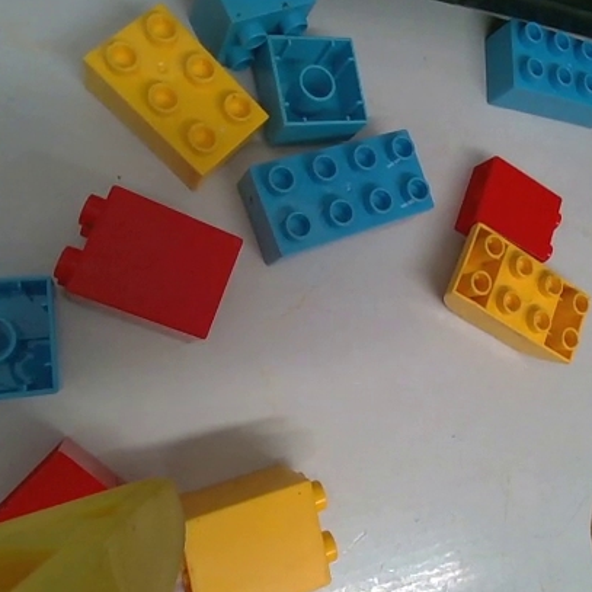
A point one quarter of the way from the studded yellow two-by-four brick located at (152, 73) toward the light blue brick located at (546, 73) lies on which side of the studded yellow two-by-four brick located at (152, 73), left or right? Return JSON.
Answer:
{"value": "right"}
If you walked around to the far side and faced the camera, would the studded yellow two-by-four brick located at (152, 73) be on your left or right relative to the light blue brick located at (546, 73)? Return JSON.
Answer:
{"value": "right"}
